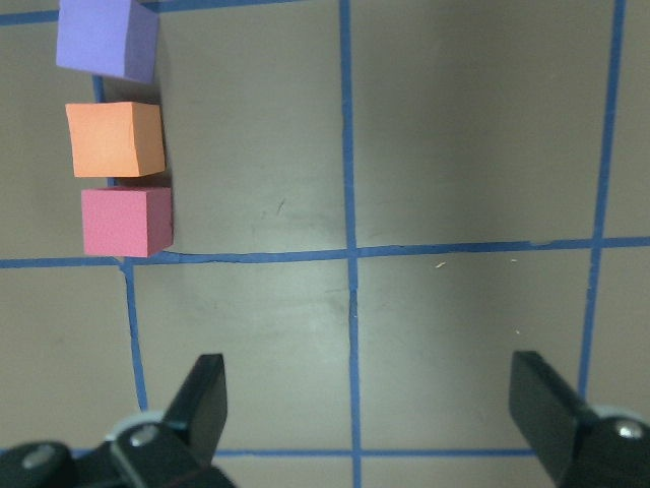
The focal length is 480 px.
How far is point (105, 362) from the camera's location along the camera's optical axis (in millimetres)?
531

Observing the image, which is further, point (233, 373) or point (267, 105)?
point (233, 373)

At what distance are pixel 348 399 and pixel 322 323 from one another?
93 millimetres

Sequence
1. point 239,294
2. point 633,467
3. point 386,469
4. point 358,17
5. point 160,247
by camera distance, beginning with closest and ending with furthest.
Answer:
point 633,467
point 358,17
point 160,247
point 239,294
point 386,469

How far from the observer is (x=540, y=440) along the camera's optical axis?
122mm

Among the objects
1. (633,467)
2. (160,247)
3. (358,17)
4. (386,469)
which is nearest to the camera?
(633,467)

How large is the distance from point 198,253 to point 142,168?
0.108 metres

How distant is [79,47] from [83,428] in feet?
1.382

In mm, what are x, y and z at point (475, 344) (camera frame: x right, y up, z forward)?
(150, -107, 501)

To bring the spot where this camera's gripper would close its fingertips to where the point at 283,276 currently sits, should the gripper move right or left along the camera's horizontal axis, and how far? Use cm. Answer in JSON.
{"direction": "left", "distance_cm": 6.3}

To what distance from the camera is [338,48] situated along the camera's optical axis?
1.437ft

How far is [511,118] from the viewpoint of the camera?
0.445m

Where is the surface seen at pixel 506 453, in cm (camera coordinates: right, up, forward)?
(19.4, -23.7, 53.1)

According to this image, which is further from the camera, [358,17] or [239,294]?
[239,294]

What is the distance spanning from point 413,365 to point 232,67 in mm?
354

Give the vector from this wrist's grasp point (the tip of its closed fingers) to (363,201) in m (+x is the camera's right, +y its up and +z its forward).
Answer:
(0.018, 0.079, 0.312)

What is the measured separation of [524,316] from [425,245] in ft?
0.423

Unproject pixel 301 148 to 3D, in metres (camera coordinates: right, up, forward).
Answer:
(-0.031, 0.091, 0.462)

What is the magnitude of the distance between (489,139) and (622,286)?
0.203 m

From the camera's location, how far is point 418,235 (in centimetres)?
47.6

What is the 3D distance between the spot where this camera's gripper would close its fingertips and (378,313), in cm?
34.4

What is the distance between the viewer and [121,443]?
0.312 ft

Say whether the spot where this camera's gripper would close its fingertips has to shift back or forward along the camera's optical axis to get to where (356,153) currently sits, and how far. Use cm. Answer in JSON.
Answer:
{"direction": "forward", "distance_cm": 30.1}

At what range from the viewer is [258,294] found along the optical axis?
0.501 metres

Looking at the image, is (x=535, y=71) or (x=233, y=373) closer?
(x=535, y=71)

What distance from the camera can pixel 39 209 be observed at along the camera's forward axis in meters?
0.492

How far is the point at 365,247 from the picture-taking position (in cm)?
48.3
